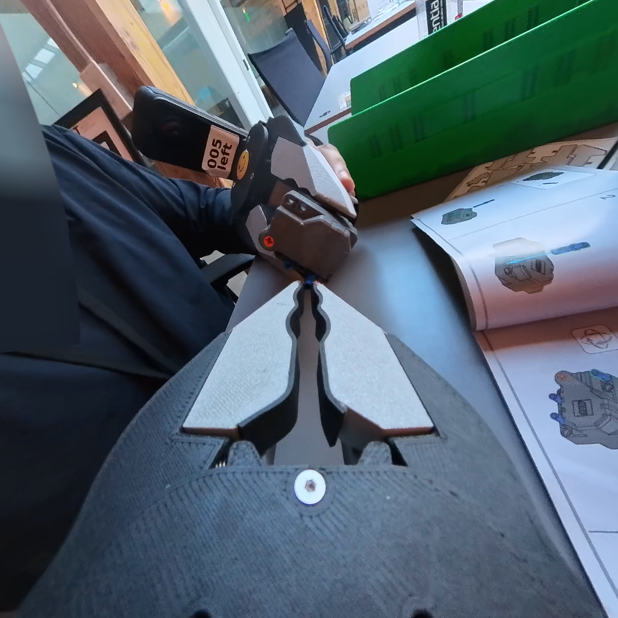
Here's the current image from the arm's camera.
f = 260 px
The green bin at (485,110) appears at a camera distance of 25.1 centimeters.
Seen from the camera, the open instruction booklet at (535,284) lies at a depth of 14.4 centimeters.
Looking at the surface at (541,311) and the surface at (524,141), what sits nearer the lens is the surface at (541,311).
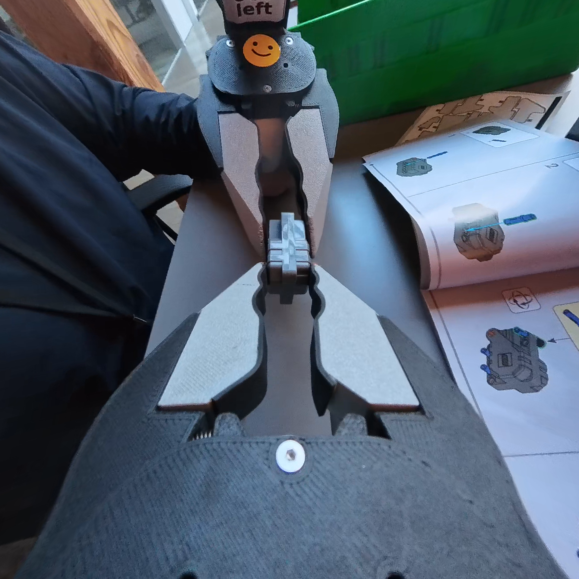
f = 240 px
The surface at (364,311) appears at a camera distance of 9.7 centimeters.
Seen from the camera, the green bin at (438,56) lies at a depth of 22.7 centimeters.
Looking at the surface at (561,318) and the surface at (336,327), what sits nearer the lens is the surface at (336,327).
